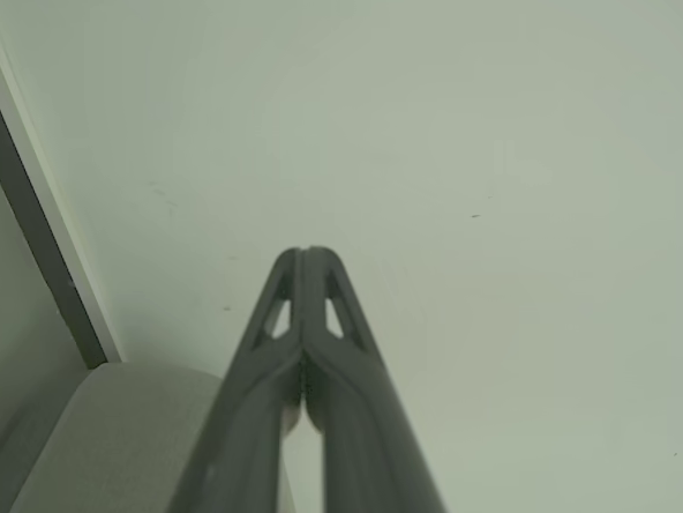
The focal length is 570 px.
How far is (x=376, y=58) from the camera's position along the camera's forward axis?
22.85 inches

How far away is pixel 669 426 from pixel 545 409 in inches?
6.96

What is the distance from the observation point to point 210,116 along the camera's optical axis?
0.609m

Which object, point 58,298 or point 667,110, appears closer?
point 667,110

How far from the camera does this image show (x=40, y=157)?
2.066ft

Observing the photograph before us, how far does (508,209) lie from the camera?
663 mm

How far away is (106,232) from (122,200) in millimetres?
55

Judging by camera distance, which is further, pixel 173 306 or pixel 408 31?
pixel 173 306

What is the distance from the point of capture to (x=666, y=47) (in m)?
0.541

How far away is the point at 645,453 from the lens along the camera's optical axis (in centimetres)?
82.9

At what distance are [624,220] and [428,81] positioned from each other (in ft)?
0.861

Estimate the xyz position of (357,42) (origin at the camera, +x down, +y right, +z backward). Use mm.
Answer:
(-220, 16, -571)

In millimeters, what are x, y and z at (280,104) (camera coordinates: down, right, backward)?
(-167, -66, -606)

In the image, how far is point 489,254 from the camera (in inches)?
27.26

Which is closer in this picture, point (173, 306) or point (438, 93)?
point (438, 93)

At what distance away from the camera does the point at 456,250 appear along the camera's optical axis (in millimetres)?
703

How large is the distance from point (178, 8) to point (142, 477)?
50.3 cm

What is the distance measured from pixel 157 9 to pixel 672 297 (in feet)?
2.155

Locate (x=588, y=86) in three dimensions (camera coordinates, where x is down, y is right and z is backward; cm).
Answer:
(-16.9, 24.5, -56.5)

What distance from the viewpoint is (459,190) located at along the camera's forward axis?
0.662 m

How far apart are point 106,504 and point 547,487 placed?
2.104 feet
